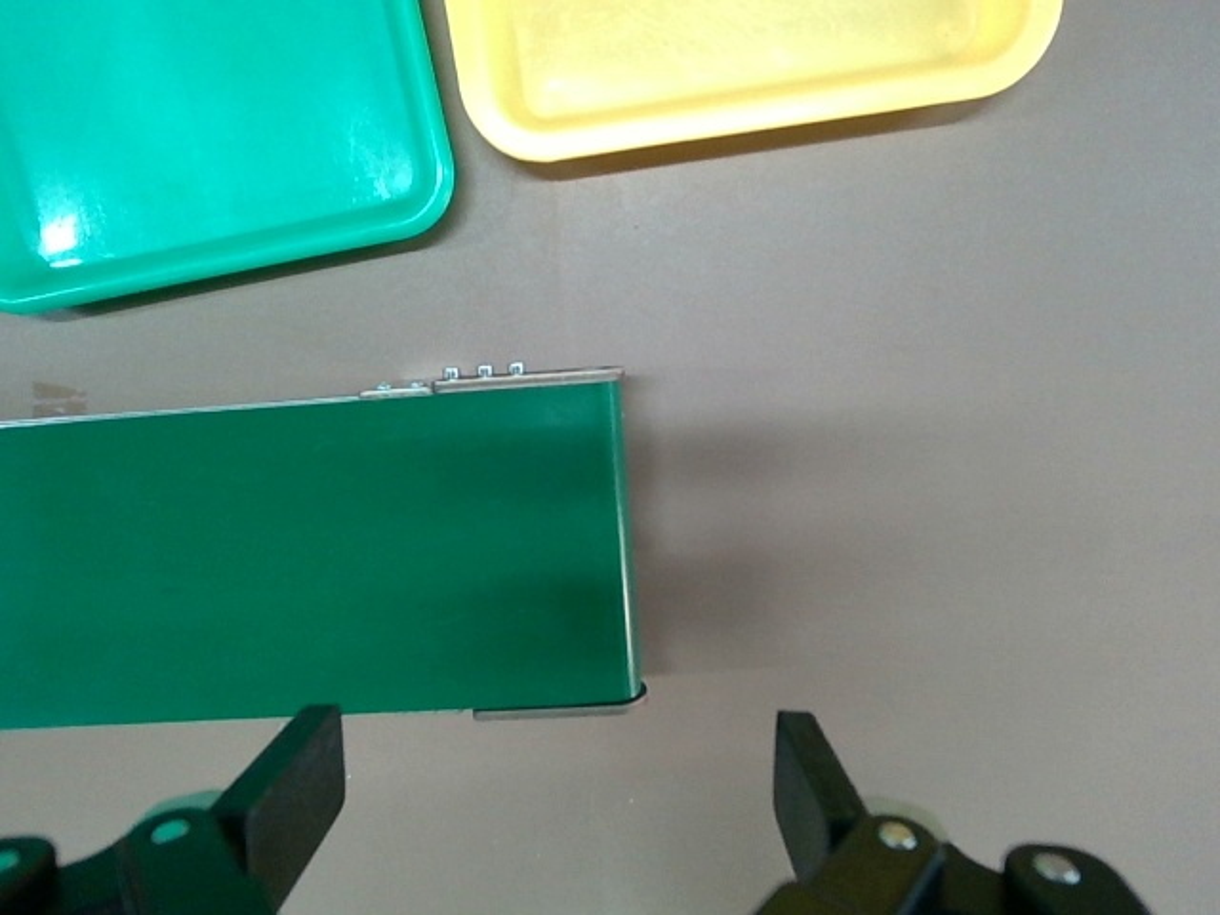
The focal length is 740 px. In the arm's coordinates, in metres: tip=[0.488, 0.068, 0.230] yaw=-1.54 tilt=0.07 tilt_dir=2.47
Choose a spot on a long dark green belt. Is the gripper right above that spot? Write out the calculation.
Long dark green belt: pixel (412, 548)
Where the gripper would land: (604, 529)
Error right in the image ≈ -0.087 m
Error up in the image ≈ -0.008 m
Image right, in the arm's axes = (cos(yaw), sin(yaw)) = (cos(-1.54), sin(-1.54)) = (0.031, -1.000)
Image up, in the arm's axes = (-sin(yaw), cos(yaw)) = (1.000, 0.031)
Move = error right × image right + error up × image up = -0.087 × (0.031, -1.000) + (-0.008) × (1.000, 0.031) = (-0.011, 0.087) m
New position = tip + move = (0.488, 0.068) + (-0.011, 0.087) = (0.477, 0.155) m
Distance to move = √((-0.011)² + 0.087²) = 0.088 m
Lined up (within 0.02 m)? 0.088 ≥ 0.02, so no
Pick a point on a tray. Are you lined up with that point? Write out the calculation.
Tray: pixel (565, 81)
Where the gripper would land: (604, 529)
Error right in the image ≈ -0.019 m
Error up in the image ≈ 0.207 m
Image right, in the arm's axes = (cos(yaw), sin(yaw)) = (cos(-1.54), sin(-1.54)) = (0.031, -1.000)
Image up, in the arm's axes = (-sin(yaw), cos(yaw)) = (1.000, 0.031)
Move = error right × image right + error up × image up = -0.019 × (0.031, -1.000) + 0.207 × (1.000, 0.031) = (0.206, 0.025) m
New position = tip + move = (0.488, 0.068) + (0.206, 0.025) = (0.694, 0.093) m
Distance to move = √(0.206² + 0.025²) = 0.208 m
Lined up (within 0.02 m)? 0.208 ≥ 0.02, so no
